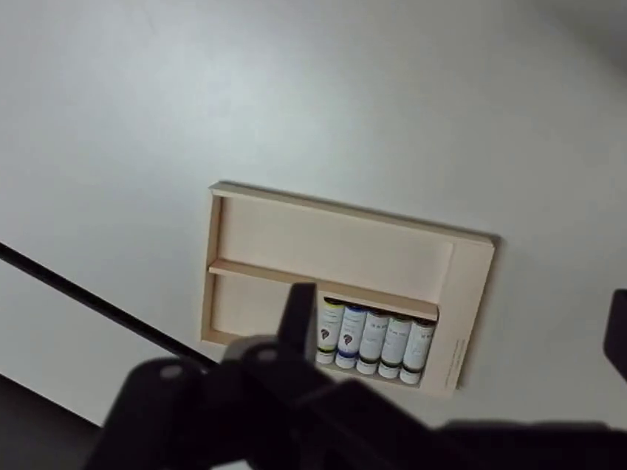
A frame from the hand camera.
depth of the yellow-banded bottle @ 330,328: 57.8 cm
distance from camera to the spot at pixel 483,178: 51.5 cm
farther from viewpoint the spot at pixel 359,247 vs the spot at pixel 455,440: the spot at pixel 359,247
